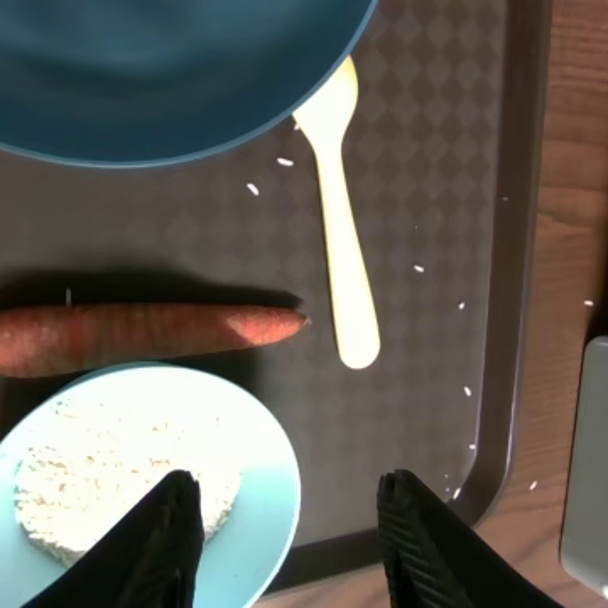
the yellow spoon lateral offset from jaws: right 0.7 inches
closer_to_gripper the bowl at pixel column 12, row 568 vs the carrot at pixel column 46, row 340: the carrot
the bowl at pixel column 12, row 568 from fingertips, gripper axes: left 4.0 inches, down 4.2 inches, forward 2.7 inches
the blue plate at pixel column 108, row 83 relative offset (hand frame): left 2.5 inches, up 2.2 inches, forward 5.8 inches
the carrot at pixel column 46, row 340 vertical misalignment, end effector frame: down 1.0 inches
